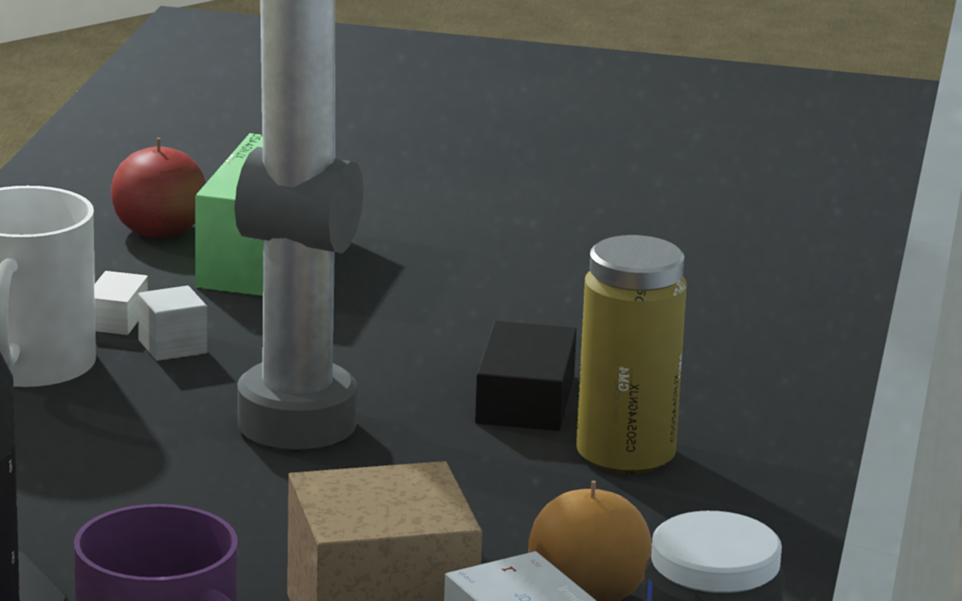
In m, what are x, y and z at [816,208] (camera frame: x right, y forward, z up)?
(0.258, 2.417, 0.071)

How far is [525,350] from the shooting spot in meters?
2.065

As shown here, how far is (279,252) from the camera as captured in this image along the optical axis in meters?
1.959

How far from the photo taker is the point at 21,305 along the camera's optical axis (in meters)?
2.049

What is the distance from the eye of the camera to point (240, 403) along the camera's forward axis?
6.581ft

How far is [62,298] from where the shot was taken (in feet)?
6.754

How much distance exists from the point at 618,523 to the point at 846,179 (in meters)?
0.750

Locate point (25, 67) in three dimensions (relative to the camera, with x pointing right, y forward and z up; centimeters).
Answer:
(-69.7, 480.4, 35.6)

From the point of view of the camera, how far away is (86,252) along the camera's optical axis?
206.7 cm

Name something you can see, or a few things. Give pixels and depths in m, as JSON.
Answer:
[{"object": "jar", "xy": [714, 560], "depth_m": 1.651}]

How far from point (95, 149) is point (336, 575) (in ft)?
2.740

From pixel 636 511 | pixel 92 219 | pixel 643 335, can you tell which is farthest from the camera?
pixel 92 219

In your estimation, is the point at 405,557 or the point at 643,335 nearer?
the point at 405,557

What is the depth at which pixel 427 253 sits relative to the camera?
2.307 m

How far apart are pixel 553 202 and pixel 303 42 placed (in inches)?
21.46

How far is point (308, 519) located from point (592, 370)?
287mm

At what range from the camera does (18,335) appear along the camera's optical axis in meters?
2.058
